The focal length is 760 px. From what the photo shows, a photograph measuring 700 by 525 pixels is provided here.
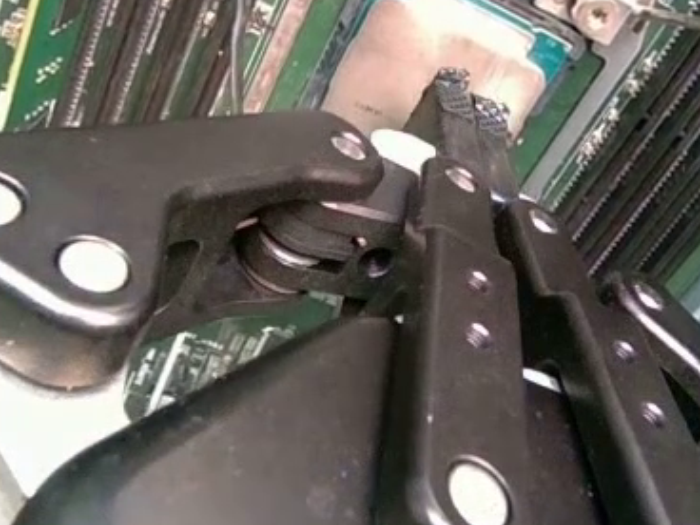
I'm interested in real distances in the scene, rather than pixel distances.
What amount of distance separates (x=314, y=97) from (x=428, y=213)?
3.14 inches

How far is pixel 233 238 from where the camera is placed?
4.37 inches

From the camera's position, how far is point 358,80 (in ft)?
0.54

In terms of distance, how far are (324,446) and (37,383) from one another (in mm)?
26

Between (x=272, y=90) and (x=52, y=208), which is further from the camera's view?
(x=272, y=90)

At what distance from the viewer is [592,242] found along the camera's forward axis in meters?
0.19

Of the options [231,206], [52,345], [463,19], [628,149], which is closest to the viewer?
[52,345]

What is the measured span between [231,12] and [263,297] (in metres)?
0.08

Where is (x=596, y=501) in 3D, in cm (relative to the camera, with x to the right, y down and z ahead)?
(2.5, 2.4, 7.8)

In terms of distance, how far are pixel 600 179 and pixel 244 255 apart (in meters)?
0.11

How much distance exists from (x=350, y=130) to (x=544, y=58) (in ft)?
0.22

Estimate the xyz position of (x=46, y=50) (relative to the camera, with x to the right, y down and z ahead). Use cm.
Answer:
(-6.1, -4.3, 15.1)

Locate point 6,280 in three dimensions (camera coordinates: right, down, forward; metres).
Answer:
(-0.028, 0.001, 0.064)

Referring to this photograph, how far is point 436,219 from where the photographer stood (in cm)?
10.3

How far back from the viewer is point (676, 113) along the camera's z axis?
0.564 feet

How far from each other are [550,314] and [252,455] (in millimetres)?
53

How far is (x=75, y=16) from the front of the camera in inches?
6.14

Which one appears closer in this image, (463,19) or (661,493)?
(661,493)

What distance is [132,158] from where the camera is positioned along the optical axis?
85mm

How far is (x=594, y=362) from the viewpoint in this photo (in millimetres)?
91

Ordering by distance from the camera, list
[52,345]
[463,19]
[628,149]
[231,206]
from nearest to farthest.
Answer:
[52,345] < [231,206] < [463,19] < [628,149]

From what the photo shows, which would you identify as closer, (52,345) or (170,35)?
(52,345)

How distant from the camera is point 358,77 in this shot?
16.4 centimetres
